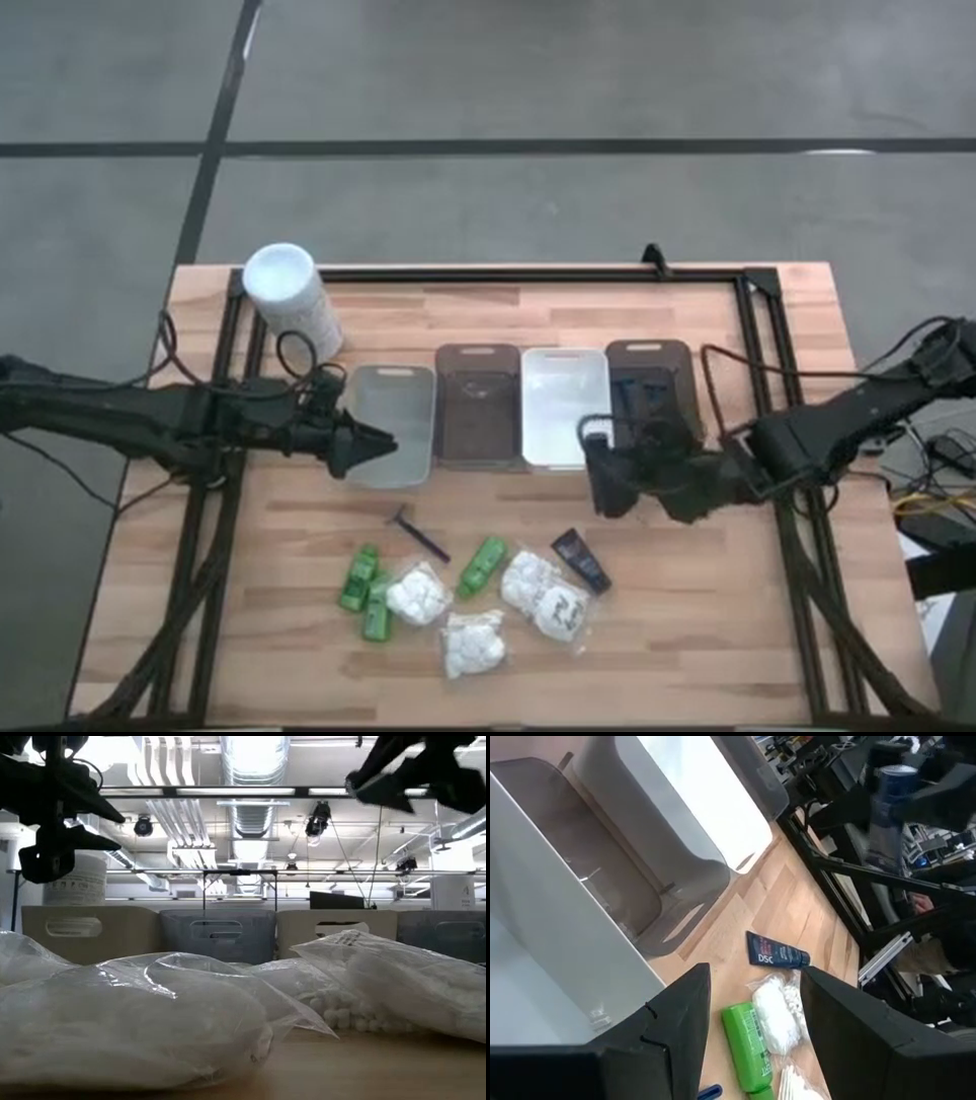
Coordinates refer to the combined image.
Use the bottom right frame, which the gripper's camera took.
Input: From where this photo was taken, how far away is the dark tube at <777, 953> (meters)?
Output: 0.436 meters or so.
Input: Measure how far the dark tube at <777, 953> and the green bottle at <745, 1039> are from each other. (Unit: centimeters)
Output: My estimate is 15.1 centimeters.
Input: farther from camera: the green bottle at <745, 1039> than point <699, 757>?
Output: no
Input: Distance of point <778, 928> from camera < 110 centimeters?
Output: yes
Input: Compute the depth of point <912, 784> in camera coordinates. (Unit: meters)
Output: The depth is 0.303 meters.
